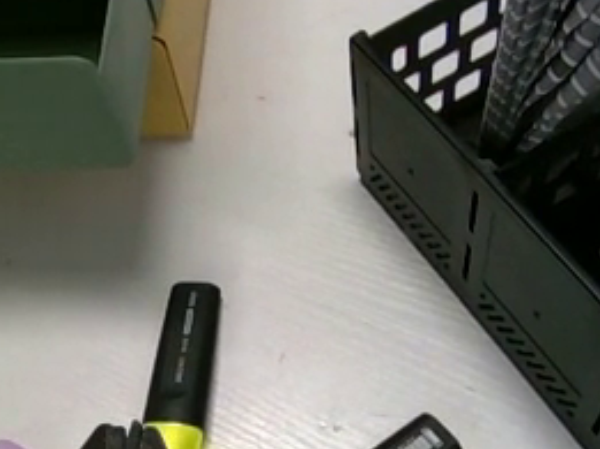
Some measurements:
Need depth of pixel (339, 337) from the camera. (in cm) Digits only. 40.8
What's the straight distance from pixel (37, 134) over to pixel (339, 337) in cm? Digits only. 15.8
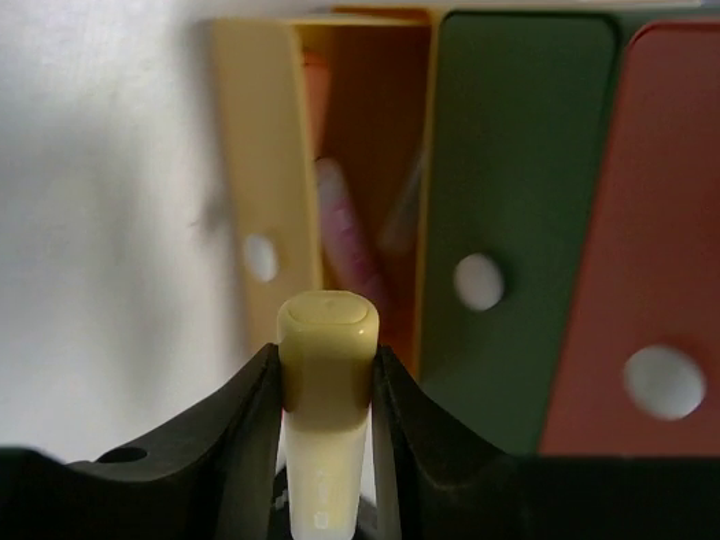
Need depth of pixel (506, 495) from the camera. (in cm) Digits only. 3.3
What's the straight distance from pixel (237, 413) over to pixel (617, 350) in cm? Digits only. 12.7
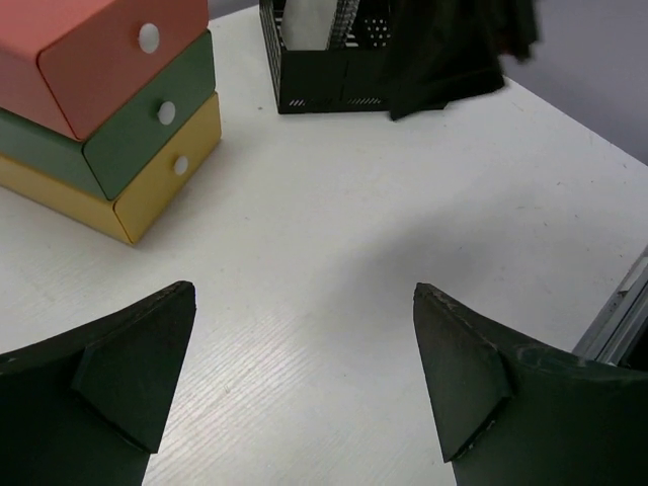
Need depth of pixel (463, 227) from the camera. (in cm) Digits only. 48.4
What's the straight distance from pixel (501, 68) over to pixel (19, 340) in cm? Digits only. 44.5
